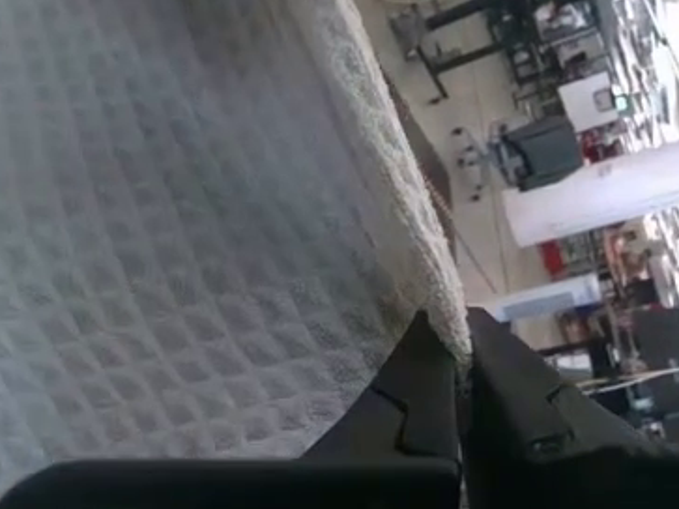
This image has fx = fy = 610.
Is the point at x=431, y=23 at a shallower depth than the point at x=605, y=349? (Y/N) N
Please report the distance between the lens and the point at x=442, y=100. Measure in m. A rough figure will do. 4.3 meters
What's the distance from my viewpoint to the point at x=595, y=307, in m? A rough figure will do. 3.2 meters
0.03 meters — is the point at x=403, y=399 closer than that to the camera? (Y/N) N
Distance of the point at x=633, y=101 relative to the point at x=403, y=399, in m? A rough figure will do. 4.7 meters
Depth of the point at x=633, y=101 from the viewer, in m? A rough figure will do. 4.1 meters
Please estimate how far the point at x=513, y=498 lies from the point at x=605, y=349. Measure in m. A rough figure will do. 3.0 meters
